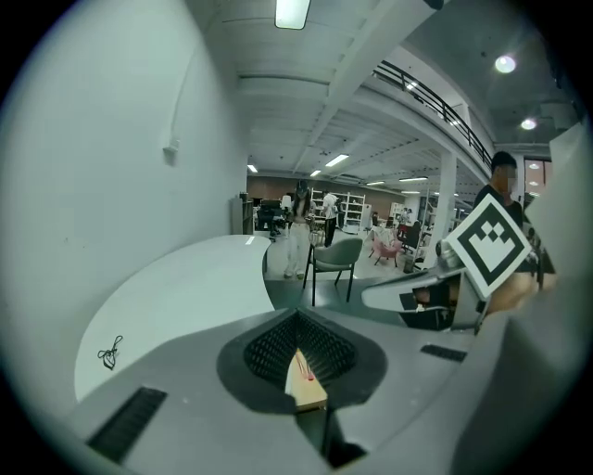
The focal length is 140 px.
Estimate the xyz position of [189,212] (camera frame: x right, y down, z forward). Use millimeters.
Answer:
(-704, -181, 812)

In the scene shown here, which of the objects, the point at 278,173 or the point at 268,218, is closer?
the point at 268,218

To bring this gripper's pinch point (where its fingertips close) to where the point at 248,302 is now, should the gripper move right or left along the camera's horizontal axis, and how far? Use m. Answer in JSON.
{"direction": "left", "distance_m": 0.142}

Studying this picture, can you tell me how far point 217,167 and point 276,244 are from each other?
3.006m

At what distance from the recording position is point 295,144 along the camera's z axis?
3272 millimetres

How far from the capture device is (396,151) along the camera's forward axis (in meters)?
2.646

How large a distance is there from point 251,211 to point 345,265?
1.710 meters

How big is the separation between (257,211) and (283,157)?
213.8 cm

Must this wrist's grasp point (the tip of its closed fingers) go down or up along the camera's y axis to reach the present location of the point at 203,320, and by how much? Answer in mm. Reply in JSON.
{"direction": "down", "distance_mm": 152}

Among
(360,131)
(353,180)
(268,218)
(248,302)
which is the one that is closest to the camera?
(248,302)

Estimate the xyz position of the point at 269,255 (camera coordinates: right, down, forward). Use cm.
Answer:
(-57.9, 36.7, 320.4)

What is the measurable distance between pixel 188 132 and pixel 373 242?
3.994 metres

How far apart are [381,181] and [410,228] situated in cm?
201.1

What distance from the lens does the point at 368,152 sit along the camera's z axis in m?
3.259

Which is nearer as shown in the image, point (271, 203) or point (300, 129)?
point (300, 129)

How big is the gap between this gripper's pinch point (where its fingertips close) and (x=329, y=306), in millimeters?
1516

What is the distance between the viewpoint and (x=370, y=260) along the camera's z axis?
131.65 inches

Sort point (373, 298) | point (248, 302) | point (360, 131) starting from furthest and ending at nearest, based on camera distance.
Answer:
point (360, 131)
point (248, 302)
point (373, 298)

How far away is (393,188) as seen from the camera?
4641mm

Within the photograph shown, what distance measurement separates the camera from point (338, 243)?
1168 millimetres

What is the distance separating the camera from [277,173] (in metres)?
4.971

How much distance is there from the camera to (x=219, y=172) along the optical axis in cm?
119.5

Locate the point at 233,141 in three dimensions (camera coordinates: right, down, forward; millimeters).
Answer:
(-737, -1185, 1415)

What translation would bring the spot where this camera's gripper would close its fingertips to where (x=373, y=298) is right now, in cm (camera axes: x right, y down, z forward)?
(9.1, 1.9, 4.3)

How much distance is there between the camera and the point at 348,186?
4829 millimetres

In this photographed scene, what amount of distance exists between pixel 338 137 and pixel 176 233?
137.37 inches

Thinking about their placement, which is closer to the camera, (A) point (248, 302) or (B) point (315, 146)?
(A) point (248, 302)
